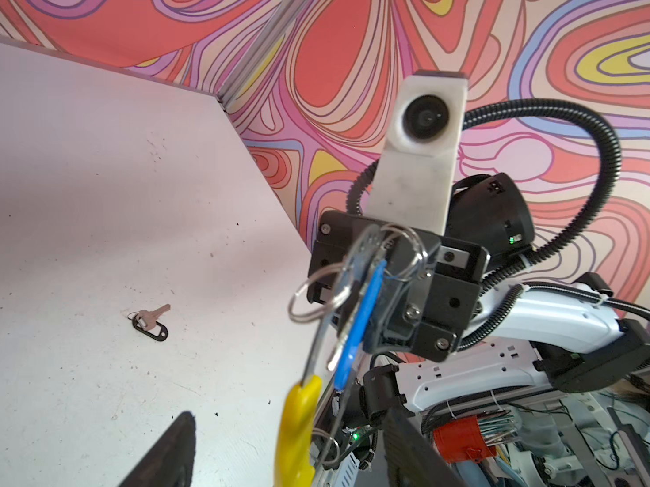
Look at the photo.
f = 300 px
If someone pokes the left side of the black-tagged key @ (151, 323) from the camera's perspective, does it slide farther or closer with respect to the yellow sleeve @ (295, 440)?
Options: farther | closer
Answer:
closer
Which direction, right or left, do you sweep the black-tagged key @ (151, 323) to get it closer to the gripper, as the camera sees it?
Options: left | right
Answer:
right
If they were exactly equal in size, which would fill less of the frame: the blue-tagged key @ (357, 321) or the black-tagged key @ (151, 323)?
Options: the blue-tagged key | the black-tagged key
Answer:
the black-tagged key
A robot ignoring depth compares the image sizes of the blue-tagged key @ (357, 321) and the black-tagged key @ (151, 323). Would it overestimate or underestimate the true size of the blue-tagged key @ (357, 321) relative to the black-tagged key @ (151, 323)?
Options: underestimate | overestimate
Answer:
overestimate
